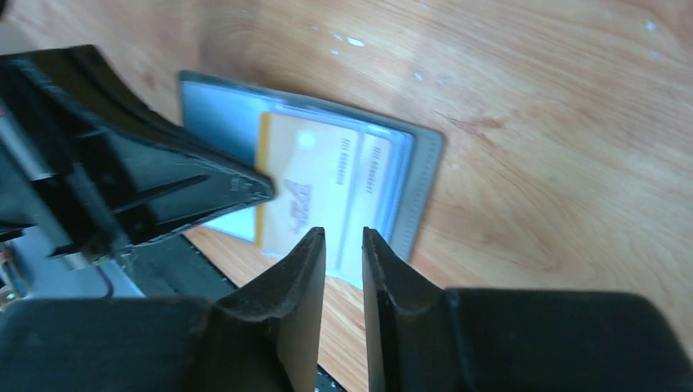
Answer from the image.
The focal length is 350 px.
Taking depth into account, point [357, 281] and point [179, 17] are 21.8cm apart.
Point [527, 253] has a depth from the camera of 15.6cm.
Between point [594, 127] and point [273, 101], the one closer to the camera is point [594, 127].
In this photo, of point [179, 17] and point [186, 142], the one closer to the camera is point [186, 142].
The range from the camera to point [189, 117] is 20.7cm.
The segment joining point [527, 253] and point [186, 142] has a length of 17.5cm.
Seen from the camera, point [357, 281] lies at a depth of 20.3cm.
